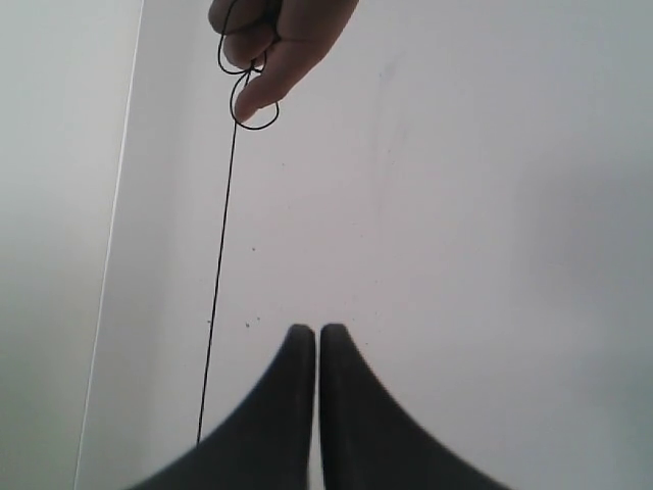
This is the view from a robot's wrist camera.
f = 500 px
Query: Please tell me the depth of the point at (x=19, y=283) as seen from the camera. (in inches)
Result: 38.0
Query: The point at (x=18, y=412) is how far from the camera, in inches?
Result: 38.0
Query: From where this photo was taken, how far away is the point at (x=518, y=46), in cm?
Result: 71.7
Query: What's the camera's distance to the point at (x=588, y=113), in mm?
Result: 650
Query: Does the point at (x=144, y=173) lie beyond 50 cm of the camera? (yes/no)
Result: Yes.
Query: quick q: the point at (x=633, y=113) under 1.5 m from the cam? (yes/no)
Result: Yes.
